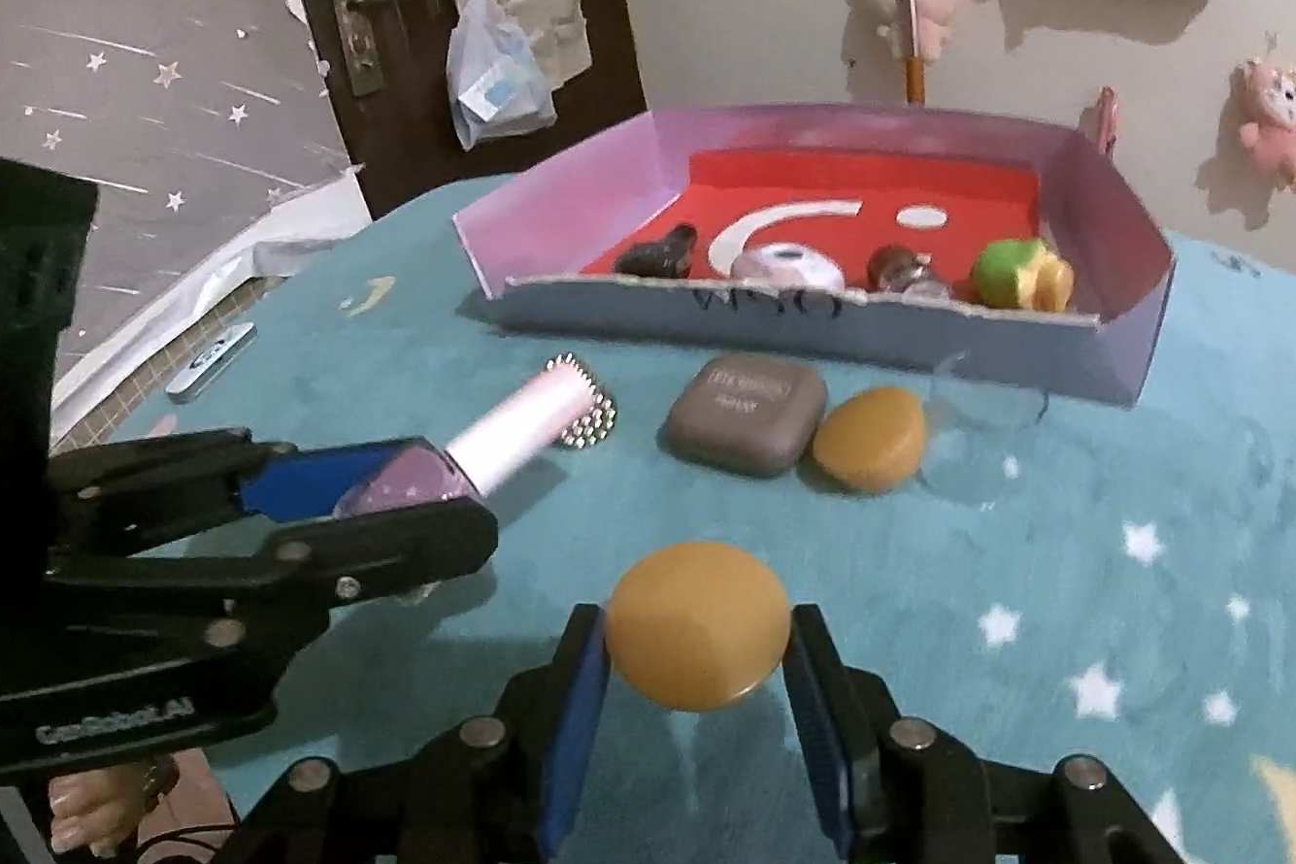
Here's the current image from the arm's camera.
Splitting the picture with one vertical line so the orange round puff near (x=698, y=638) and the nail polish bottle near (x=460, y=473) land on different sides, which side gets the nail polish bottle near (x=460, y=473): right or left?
Left.
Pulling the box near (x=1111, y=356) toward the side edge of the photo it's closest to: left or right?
Right.
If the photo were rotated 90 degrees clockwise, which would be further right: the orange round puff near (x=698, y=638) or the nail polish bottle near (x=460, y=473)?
The nail polish bottle.
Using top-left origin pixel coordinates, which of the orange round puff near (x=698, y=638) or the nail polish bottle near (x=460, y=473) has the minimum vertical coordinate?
The nail polish bottle.
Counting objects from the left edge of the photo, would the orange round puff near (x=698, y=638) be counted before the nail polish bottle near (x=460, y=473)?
No.
